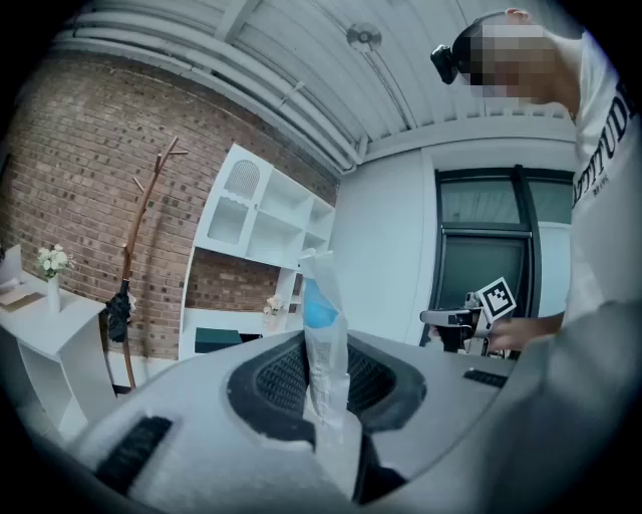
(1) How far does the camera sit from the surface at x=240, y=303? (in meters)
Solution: 1.139
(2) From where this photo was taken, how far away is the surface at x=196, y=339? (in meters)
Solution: 0.550
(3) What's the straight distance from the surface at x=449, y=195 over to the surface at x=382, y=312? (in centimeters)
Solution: 139.5
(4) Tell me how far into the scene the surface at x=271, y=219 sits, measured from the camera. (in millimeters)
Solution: 1049
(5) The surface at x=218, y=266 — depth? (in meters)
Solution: 1.004
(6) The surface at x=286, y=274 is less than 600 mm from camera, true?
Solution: nope
